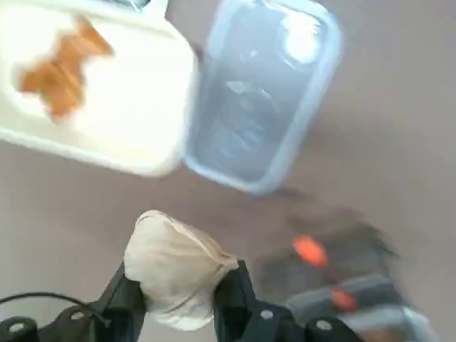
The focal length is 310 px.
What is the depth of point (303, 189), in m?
0.340
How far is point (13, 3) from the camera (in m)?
0.253
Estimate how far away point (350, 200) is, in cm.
33.5
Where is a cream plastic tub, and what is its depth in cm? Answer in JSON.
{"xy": [131, 125], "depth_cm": 30.3}
